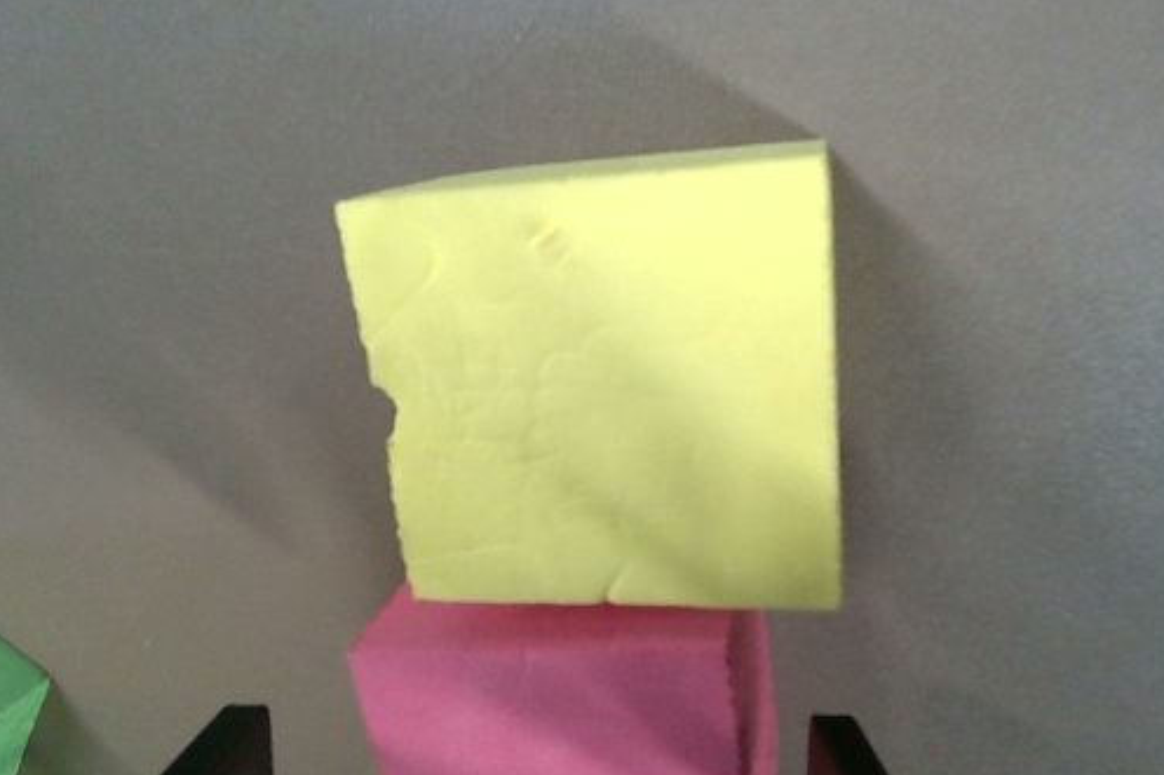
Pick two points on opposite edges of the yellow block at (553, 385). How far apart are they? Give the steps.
Real span ≈ 5.9 cm
Endpoints: (388, 393), (834, 374)
Span in the image = √((834 − 388)² + (393 − 374)²) = 446 px
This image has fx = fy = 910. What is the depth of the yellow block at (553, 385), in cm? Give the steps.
Depth = focal length × real span ÷ span in the image = 910 × 5.9 ÷ 446 = 12.0 cm
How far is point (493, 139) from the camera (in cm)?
17.0
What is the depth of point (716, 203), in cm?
10.8
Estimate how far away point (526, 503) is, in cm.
12.6
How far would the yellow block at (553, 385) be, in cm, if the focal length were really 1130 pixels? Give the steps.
Depth = focal length × real span ÷ span in the image = 1130 × 5.9 ÷ 446 = 14.9 cm
